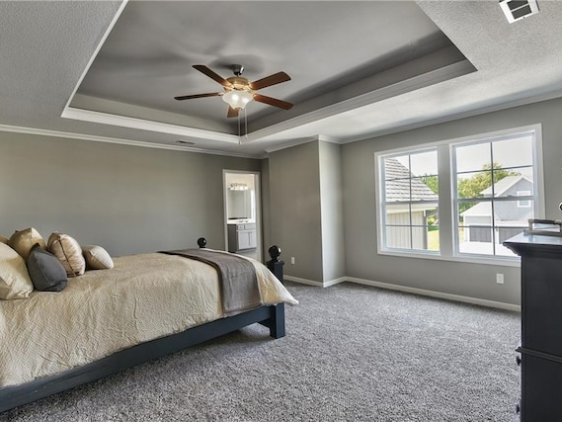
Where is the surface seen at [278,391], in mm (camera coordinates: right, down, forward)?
(-20, 1242, 2094)

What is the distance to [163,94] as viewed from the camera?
382cm

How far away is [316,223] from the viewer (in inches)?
193

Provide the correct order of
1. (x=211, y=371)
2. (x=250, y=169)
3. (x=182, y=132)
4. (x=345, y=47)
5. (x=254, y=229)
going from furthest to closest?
(x=254, y=229) → (x=250, y=169) → (x=182, y=132) → (x=345, y=47) → (x=211, y=371)

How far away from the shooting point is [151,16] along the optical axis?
2290mm

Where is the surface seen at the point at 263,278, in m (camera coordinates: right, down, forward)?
(-0.17, 0.64, 2.93)

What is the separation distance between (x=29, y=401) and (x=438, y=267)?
14.2 feet

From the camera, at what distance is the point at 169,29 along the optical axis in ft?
8.05

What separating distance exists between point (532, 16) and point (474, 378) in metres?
2.43

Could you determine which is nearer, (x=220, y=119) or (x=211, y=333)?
(x=211, y=333)

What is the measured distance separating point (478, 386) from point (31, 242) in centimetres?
335

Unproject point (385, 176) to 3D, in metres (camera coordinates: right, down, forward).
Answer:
(1.64, -0.54, 4.76)

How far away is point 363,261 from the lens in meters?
4.95

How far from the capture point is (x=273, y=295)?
114 inches

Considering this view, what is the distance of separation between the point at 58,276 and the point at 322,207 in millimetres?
3550

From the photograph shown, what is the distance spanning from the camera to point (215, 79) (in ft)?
8.42

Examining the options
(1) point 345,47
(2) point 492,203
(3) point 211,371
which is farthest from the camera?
(2) point 492,203

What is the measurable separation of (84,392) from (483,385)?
2776 millimetres

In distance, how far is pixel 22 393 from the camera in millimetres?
1801

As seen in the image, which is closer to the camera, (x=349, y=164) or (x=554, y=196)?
(x=554, y=196)

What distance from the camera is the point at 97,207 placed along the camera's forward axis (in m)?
4.46

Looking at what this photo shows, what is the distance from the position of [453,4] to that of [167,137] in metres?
3.94

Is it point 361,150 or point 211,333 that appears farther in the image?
point 361,150
